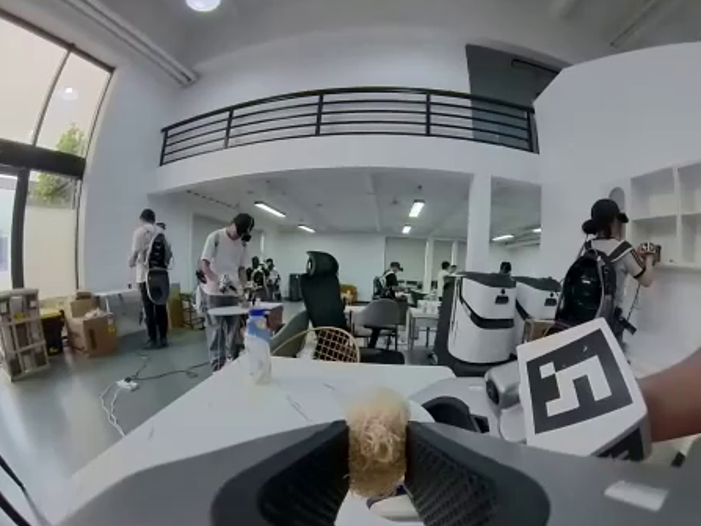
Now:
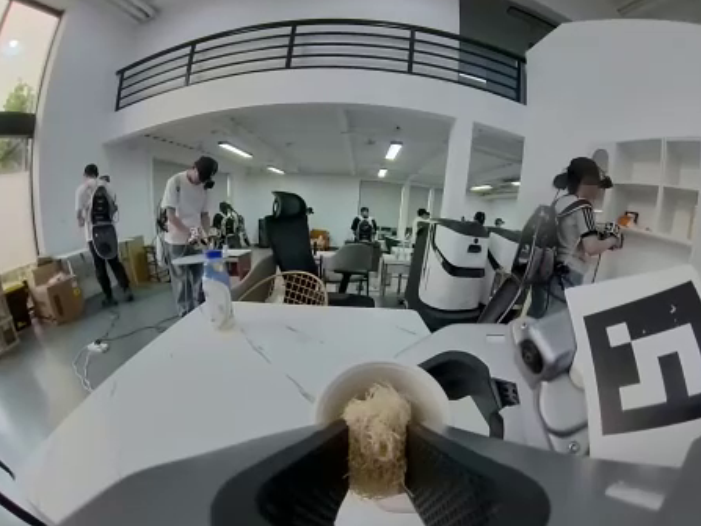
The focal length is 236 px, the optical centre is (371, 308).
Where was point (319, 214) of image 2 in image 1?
[346, 268]
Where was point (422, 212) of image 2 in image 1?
[447, 265]
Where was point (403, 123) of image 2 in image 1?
[425, 182]
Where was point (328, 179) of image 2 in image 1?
[355, 237]
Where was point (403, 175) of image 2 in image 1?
[427, 230]
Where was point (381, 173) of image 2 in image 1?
[406, 230]
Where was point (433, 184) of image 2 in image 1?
[456, 237]
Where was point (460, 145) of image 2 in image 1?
[480, 199]
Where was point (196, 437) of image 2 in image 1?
hidden
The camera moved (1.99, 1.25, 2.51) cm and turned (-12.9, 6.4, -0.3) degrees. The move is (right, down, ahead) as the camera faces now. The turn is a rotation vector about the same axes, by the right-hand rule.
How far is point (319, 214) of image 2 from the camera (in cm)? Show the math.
In image 1: (346, 268)
Lens distortion: small
With the camera's turn undone = (346, 268) rotated by (12.9, -6.4, 0.3) degrees = (317, 208)
Disparity in y = 208 - 214 = -6 px, too small to triangulate
Estimated depth: about 466.8 cm
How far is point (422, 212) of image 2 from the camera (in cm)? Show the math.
In image 1: (447, 265)
Lens distortion: small
With the camera's turn undone = (447, 265) rotated by (12.9, -6.4, 0.3) degrees = (423, 209)
Disparity in y = 209 - 212 = -3 px, too small to triangulate
Estimated depth: about 445.1 cm
